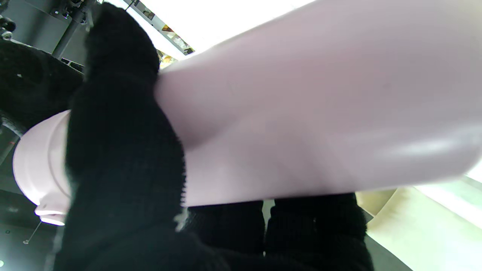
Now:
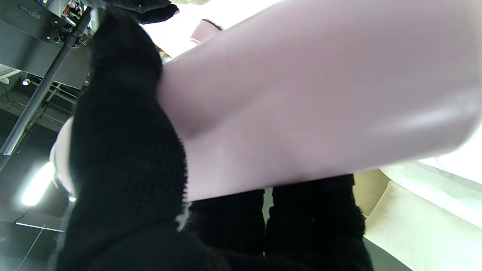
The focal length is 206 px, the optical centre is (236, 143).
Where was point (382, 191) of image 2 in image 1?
[393, 191]
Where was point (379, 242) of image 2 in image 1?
[385, 242]
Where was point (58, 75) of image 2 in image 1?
[66, 52]
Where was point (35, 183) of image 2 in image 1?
hidden
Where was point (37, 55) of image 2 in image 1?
[45, 30]
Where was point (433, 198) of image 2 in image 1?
[447, 202]
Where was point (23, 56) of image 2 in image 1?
[31, 31]
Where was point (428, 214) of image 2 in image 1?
[439, 218]
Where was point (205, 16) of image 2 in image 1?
out of view
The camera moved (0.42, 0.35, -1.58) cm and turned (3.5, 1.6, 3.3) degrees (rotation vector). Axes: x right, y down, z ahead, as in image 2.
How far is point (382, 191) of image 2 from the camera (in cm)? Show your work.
In image 1: (393, 191)
Lens distortion: small
Corrected for the turn = (393, 191) rotated by (-3.5, -1.6, -3.3) degrees = (389, 194)
Shift in x = 389 - 382 = 7 px, too small to triangulate
Estimated depth ≈ 49.3 cm
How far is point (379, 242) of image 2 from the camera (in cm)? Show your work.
In image 1: (385, 242)
Lens distortion: small
Corrected for the turn = (385, 242) rotated by (-3.5, -1.6, -3.3) degrees = (387, 247)
Shift in x = 387 - 379 = 8 px, too small to triangulate
Estimated depth ≈ 45.9 cm
